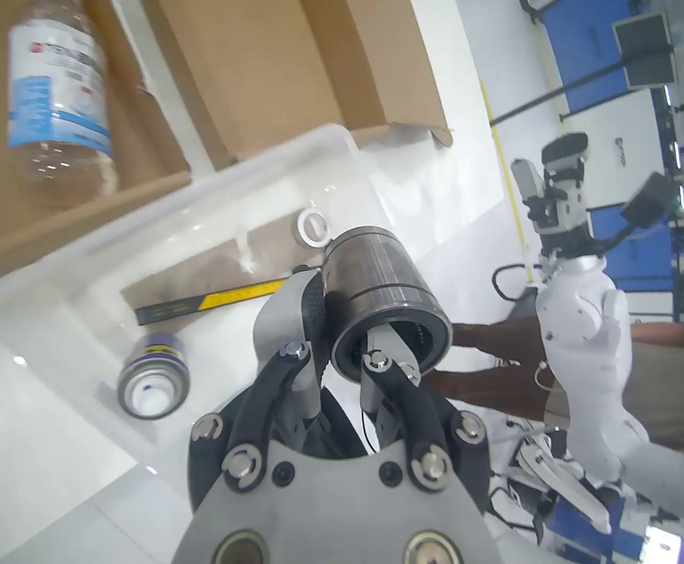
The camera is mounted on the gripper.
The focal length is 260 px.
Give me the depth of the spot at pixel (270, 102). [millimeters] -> 296 mm
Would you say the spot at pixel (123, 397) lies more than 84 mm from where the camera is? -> Yep
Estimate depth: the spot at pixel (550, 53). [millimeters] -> 2868 mm
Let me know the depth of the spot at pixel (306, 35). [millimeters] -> 317 mm
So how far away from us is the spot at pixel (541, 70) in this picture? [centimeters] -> 295.8 cm
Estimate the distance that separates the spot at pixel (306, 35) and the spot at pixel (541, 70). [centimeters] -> 450.8 cm
